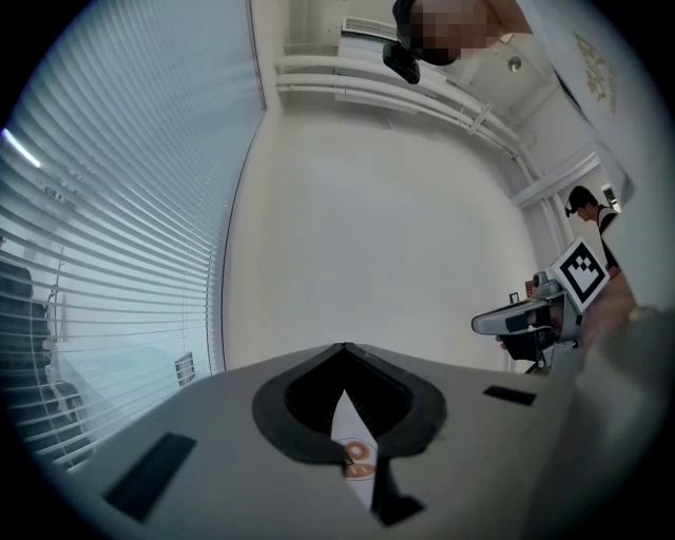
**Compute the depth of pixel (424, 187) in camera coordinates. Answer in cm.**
It's about 104.5 cm away.

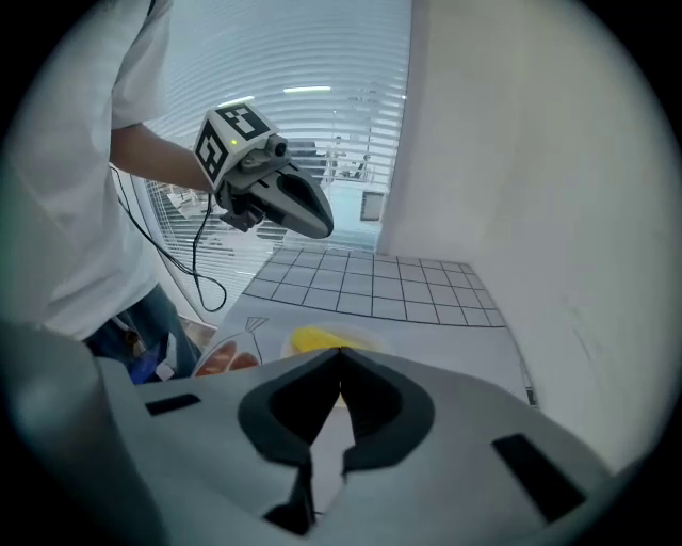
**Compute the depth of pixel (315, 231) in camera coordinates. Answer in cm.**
It's about 16.9 cm away.

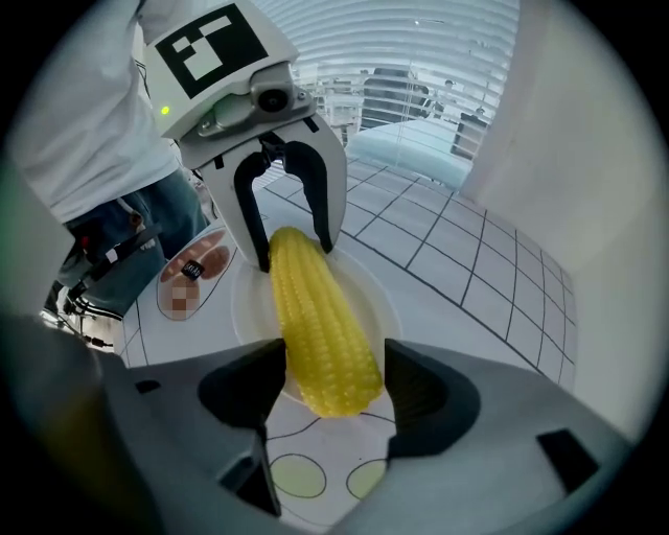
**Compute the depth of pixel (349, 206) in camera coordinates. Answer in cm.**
It's about 21.6 cm away.

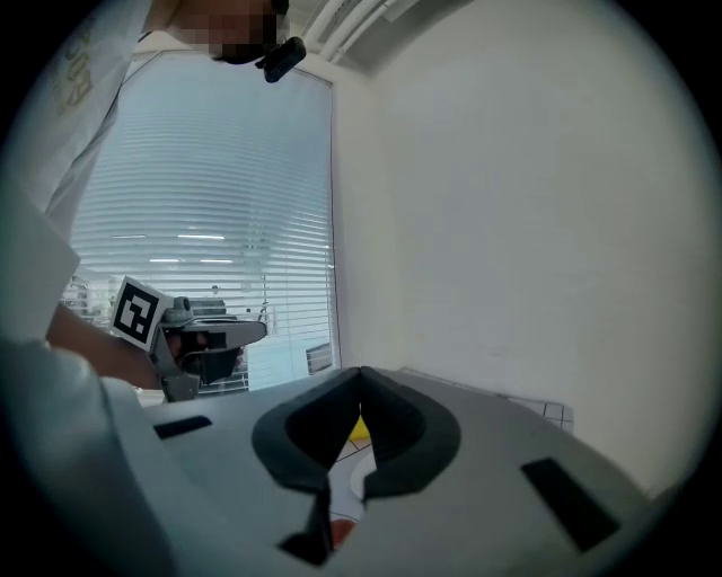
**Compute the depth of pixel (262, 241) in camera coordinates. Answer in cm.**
It's about 45.1 cm away.

